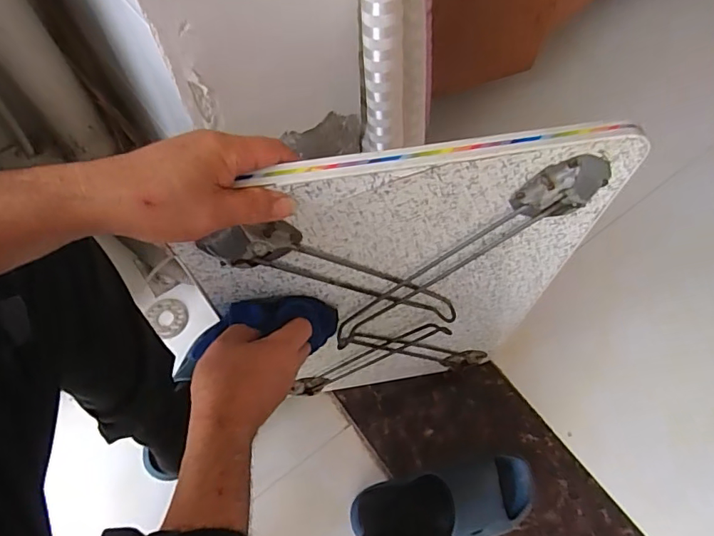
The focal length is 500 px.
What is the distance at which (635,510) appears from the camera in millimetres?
785

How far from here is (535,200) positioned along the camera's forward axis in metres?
0.417

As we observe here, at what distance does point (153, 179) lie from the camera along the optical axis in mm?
306

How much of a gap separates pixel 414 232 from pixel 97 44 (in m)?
0.823

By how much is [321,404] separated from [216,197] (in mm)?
629

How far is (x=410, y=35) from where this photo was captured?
2.324 ft

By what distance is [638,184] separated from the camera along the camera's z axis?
3.584ft

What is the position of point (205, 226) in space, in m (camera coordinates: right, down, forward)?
(-0.098, -0.027, 0.323)

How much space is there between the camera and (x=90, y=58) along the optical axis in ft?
3.172

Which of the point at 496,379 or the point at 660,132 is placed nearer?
the point at 496,379

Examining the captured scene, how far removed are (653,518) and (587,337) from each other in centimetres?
30.6

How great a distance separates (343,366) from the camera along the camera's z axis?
0.755m

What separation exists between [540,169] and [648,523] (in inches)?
27.07

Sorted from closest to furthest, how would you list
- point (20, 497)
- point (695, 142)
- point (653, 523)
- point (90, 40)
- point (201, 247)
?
1. point (201, 247)
2. point (20, 497)
3. point (653, 523)
4. point (90, 40)
5. point (695, 142)

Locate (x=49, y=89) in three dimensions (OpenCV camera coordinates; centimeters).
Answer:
(-60.7, -35.2, 98.2)

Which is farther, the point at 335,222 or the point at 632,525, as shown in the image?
the point at 632,525

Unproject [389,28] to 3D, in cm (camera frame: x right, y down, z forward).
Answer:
(3.7, -27.3, 56.8)

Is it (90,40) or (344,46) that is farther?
(90,40)

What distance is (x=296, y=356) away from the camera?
46.9 cm

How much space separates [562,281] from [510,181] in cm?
68.1

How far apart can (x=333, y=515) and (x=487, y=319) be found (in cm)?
39.1

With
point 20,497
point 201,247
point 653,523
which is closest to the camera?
point 201,247

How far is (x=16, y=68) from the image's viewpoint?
932 mm
